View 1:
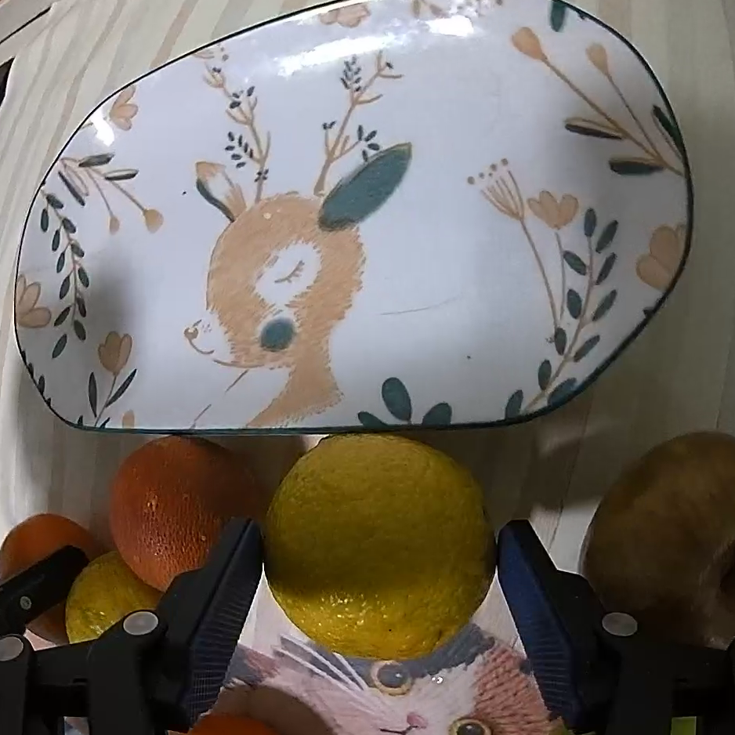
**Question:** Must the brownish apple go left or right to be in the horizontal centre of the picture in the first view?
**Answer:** left

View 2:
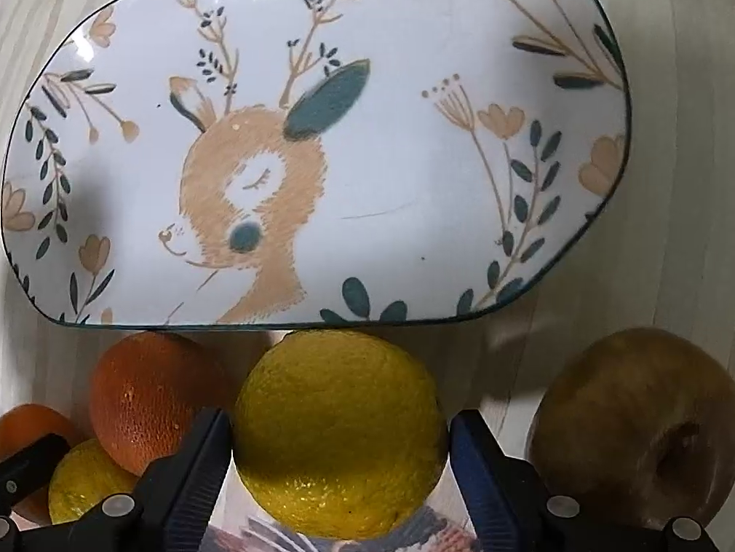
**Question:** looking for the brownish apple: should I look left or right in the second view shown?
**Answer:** right

